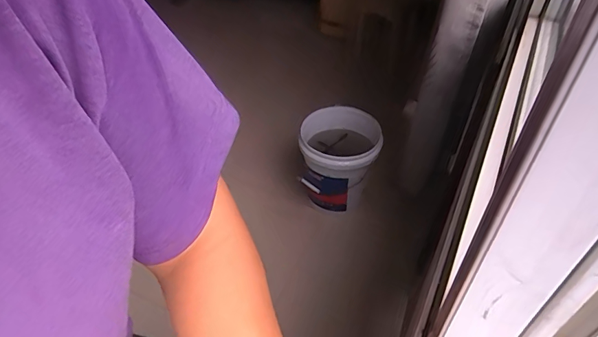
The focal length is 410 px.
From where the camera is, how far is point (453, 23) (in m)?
1.034

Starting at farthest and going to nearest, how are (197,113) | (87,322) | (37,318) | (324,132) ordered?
(324,132) > (197,113) > (87,322) > (37,318)

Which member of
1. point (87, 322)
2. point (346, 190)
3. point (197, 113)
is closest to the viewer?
point (87, 322)

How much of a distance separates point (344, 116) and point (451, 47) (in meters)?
0.440

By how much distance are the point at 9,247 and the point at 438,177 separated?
6.219 ft

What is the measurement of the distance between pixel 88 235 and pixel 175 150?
76 mm

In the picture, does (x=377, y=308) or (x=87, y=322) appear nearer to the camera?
(x=87, y=322)

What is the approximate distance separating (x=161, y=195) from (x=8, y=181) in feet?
0.325

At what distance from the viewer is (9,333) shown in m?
0.153

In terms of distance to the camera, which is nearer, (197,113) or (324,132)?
(197,113)

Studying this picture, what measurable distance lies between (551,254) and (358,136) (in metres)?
1.224

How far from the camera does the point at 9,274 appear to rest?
154 millimetres

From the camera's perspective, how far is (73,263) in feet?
0.580

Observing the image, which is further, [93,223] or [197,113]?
[197,113]

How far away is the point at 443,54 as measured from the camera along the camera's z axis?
3.851 feet

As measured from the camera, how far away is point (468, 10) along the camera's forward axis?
955 millimetres

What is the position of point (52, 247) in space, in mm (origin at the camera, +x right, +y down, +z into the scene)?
(-102, 33, 168)

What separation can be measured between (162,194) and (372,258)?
126.7 cm

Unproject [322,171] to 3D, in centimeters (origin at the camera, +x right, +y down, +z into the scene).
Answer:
(7.8, 1.0, 132.5)

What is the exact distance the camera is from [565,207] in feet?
0.608

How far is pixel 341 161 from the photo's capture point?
1290mm

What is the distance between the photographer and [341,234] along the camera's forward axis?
58.73 inches

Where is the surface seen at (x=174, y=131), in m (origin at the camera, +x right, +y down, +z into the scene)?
(-0.075, -0.022, 0.245)
